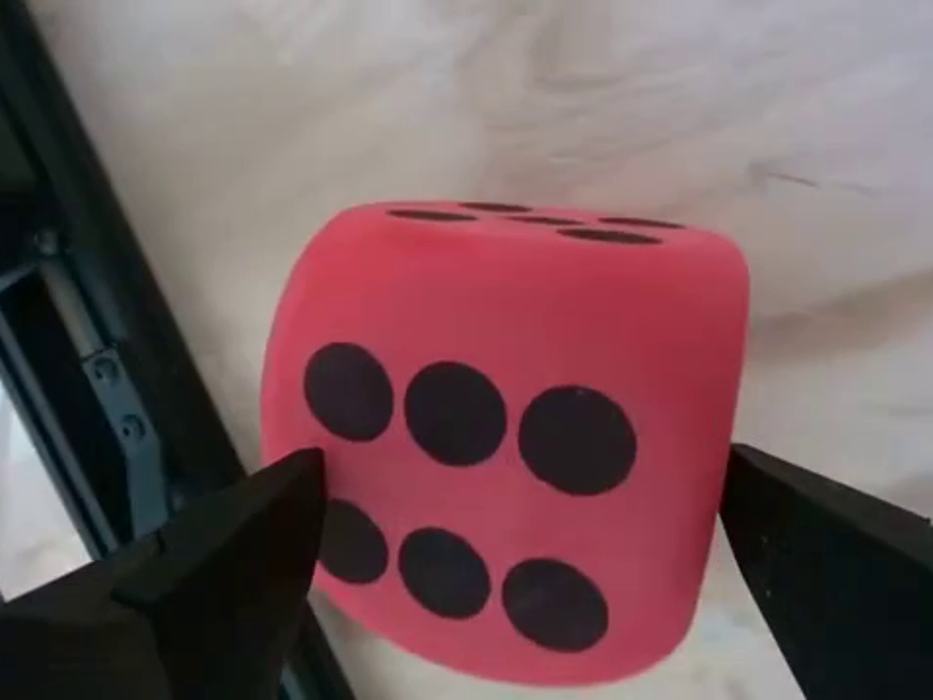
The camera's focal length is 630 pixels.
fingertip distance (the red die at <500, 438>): 0.014 m
